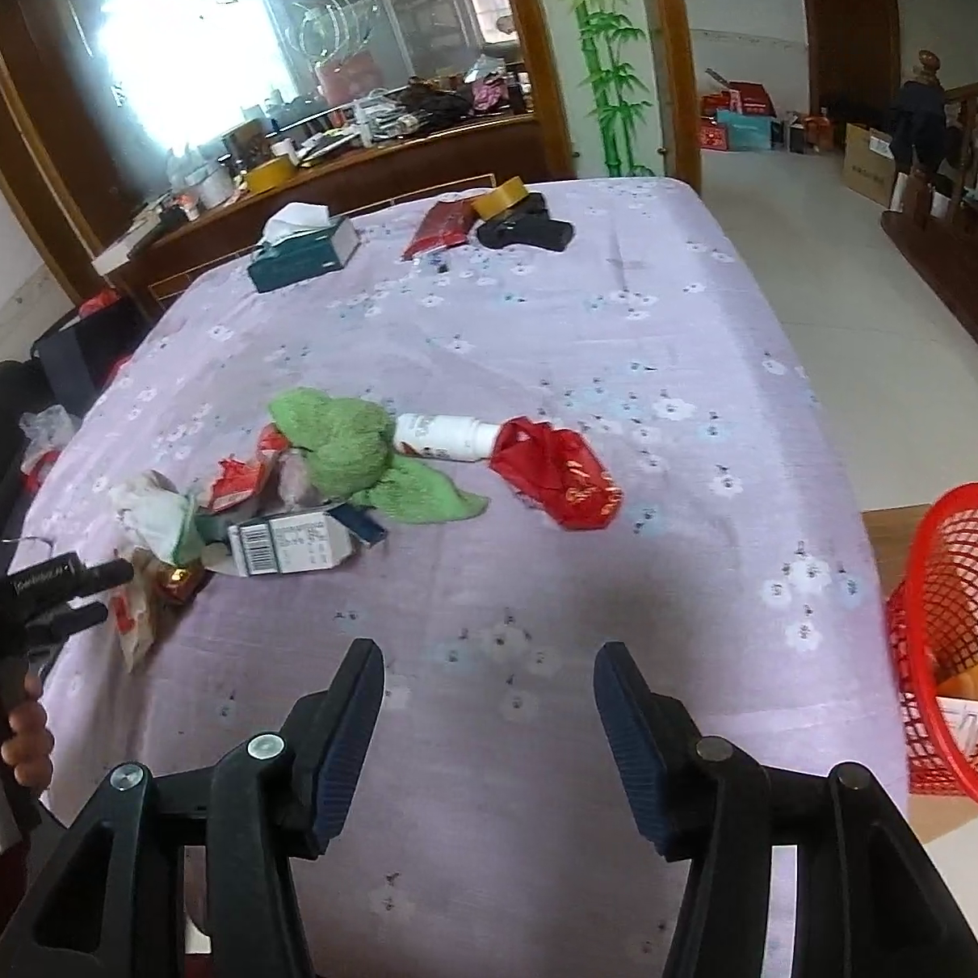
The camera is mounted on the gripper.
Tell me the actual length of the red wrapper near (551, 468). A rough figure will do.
Looks like 8 centimetres.
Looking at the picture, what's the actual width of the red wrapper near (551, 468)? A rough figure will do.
Probably around 5 centimetres.
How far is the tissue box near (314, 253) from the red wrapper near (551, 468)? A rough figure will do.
I get 51 centimetres.
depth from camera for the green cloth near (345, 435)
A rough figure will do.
Close to 30 centimetres.
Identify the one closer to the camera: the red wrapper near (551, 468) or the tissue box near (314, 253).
The red wrapper sits closer.
